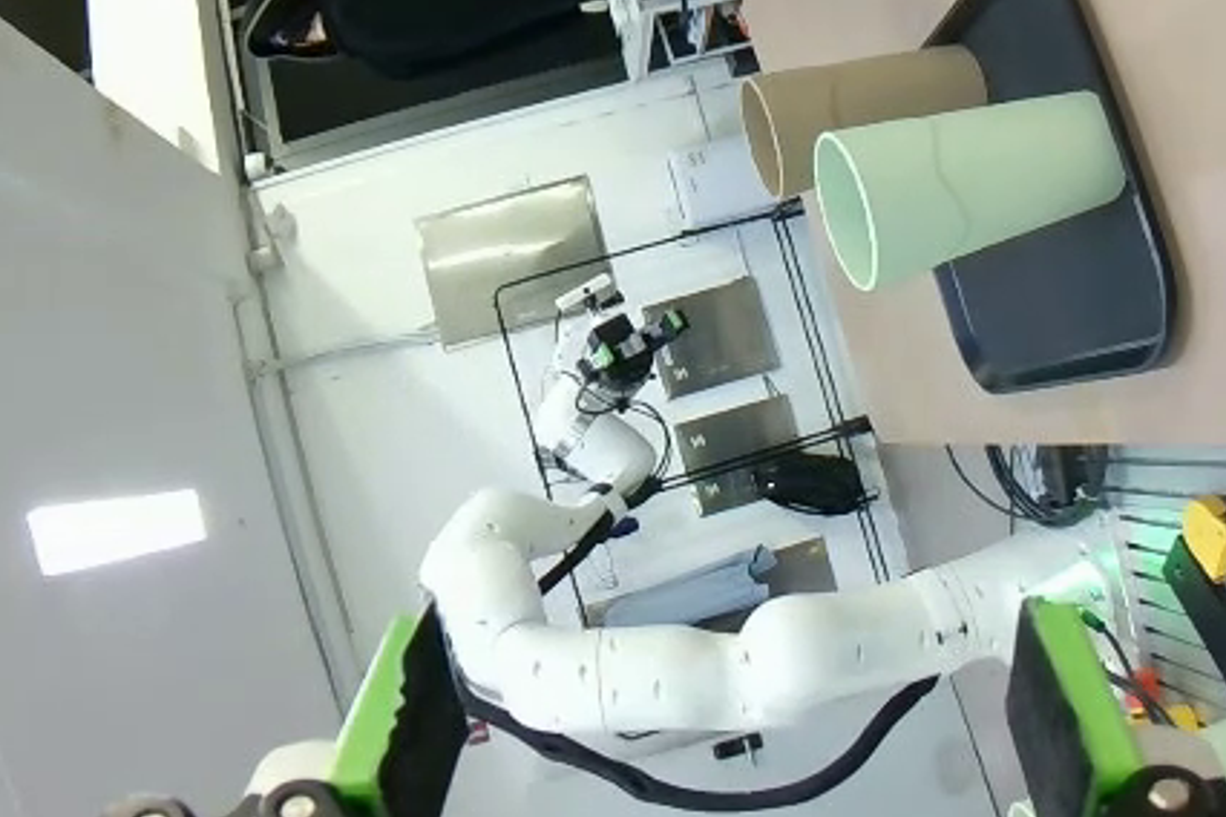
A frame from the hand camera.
the mint cup @ <919, 194> how wide
0.070 m
Need to know how long the mint cup @ <919, 194> is before moving on.
0.169 m
Which object, the mint cup @ <919, 194> or the tan cup @ <792, 107>, has more distance to the camera?
the tan cup
